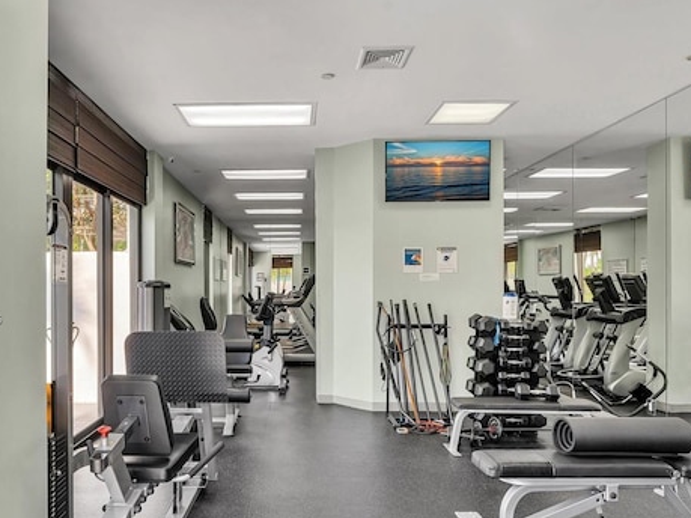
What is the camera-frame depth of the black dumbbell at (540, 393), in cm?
440.2
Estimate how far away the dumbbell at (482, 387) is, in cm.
456.6
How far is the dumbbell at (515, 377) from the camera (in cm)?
453.1
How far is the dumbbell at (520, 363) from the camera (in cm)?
448.4
